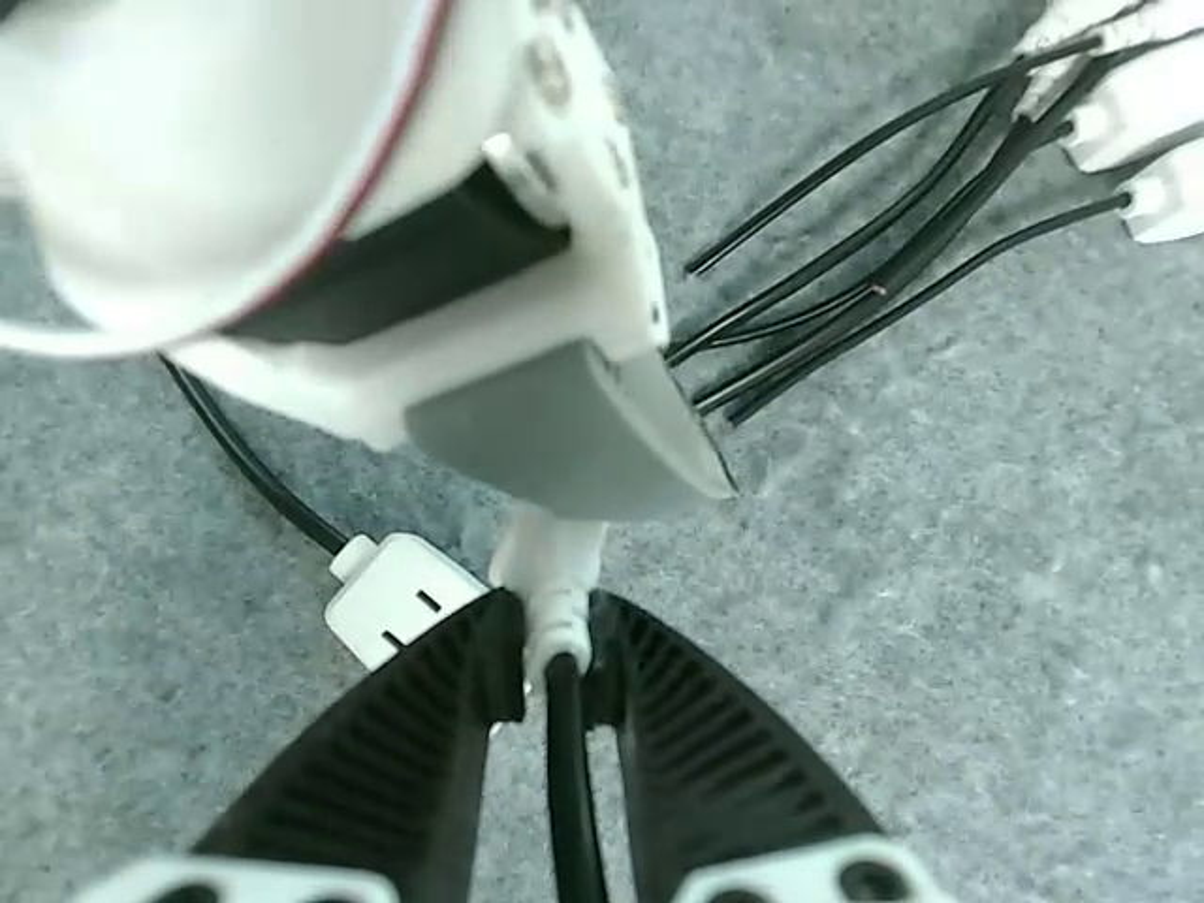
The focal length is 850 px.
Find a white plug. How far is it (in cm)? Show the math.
Position in the image: (403, 587)
Opposite edges: (330, 627), (440, 551)
Span in pixels = sqrt((440 - 330)^2 + (627 - 551)^2) = 134 px
Real span: about 3.0 cm
Depth = focal length * real span / span in pixels = 850 * 3.0 / 134 = 19.0 cm
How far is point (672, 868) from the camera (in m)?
0.080
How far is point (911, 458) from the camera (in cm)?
23.1
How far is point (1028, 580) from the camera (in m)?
0.229
